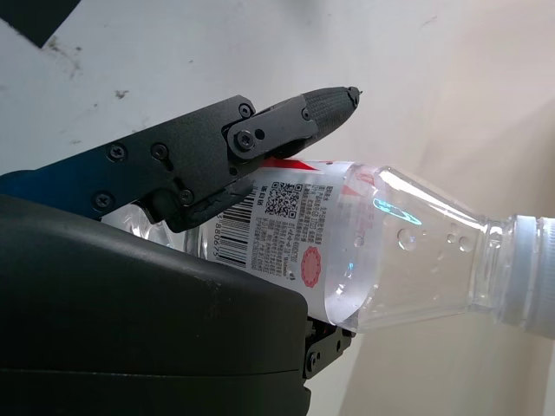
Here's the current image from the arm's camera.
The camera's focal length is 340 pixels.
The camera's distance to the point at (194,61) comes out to 193 mm.
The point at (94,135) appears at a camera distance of 153 mm.
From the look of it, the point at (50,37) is 134 mm from the camera.
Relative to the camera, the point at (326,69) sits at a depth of 307 mm.
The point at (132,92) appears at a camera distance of 166 mm.
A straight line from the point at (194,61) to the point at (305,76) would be 116 mm long.
